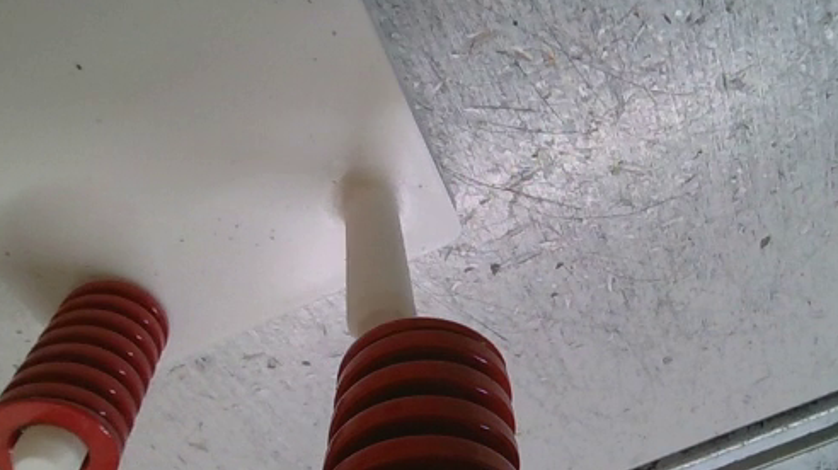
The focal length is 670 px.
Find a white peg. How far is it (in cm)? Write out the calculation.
Location: (373, 251)
Opposite edges: (345, 253), (404, 245)
Size in pixels = √((404 - 345)² + (253 - 245)²) = 60 px
True size ≈ 1.3 cm
Distance = focal length × true size / size in pixels = 670 × 1.3 / 60 = 14.5 cm
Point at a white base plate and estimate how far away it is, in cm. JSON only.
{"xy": [125, 106], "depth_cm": 15.6}
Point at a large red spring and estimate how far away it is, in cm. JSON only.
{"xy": [421, 465], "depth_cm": 9.0}
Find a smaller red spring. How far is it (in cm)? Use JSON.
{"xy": [63, 387], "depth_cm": 14.4}
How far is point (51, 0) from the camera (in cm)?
14.3
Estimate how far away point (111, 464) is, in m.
0.148
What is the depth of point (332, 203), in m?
0.175
